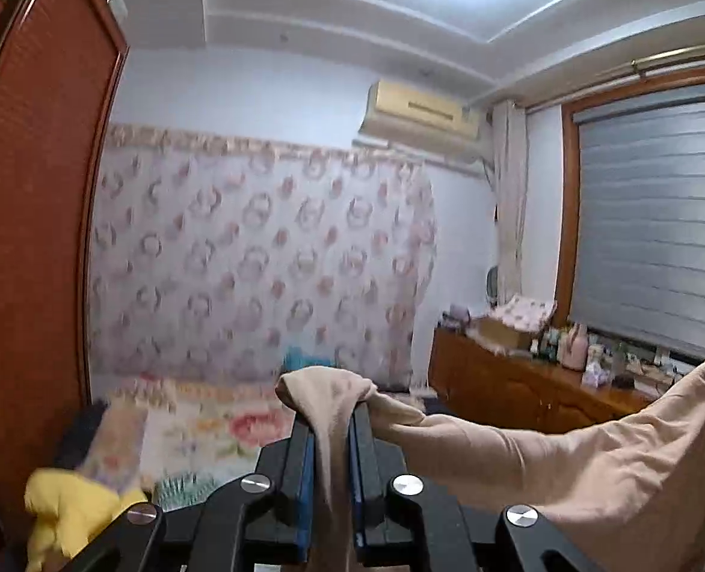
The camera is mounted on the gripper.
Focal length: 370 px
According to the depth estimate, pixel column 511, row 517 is 0.06 meters from the camera.
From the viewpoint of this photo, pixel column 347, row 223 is 2.30 meters away.
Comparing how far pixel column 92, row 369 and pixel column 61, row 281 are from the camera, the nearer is pixel column 61, row 281.
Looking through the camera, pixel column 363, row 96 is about 2.23 meters away.
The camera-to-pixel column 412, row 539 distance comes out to 0.06 meters.
